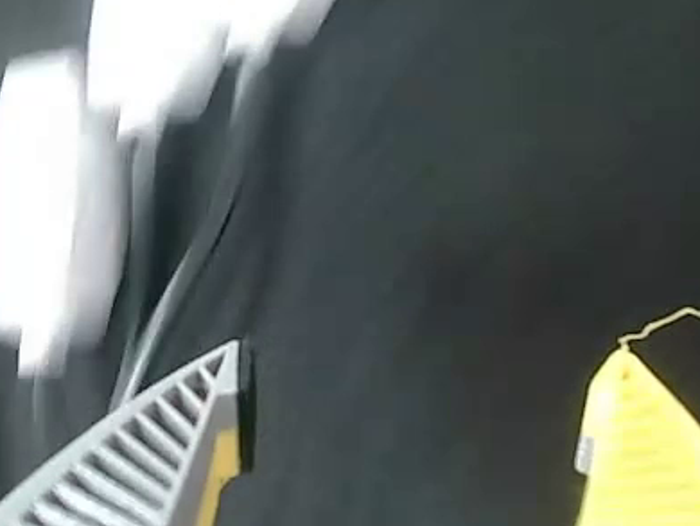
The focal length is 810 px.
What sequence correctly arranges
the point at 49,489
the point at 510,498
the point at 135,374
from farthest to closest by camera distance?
the point at 135,374 → the point at 510,498 → the point at 49,489

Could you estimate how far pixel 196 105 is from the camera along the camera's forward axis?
0.215 meters

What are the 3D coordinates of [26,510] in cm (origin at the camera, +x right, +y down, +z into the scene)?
(-3.7, 2.8, 9.1)

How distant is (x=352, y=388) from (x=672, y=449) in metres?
0.089

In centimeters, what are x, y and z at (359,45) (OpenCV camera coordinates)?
(0.2, -5.5, 20.4)

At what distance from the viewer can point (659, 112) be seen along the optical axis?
0.175 meters

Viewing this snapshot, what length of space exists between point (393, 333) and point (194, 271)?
0.056 meters

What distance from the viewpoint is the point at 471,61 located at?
0.192 metres

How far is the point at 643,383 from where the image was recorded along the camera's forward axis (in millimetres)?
119

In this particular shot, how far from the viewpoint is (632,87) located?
0.178 meters

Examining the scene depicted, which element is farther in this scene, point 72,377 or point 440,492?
point 72,377

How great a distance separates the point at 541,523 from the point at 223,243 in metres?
0.099

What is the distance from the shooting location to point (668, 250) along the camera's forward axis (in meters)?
0.168

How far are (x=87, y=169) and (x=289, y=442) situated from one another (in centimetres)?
8.2

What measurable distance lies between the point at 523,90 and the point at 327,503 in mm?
102

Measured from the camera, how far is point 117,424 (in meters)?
0.107

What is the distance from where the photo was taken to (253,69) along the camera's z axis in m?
0.212

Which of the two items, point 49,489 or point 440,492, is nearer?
point 49,489

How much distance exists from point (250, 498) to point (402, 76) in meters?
0.106

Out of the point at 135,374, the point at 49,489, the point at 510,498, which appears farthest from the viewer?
the point at 135,374

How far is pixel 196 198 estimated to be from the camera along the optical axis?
0.209 meters

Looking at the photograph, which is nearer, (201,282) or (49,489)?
(49,489)

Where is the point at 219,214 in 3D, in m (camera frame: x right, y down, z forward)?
(-0.033, -0.012, 0.206)
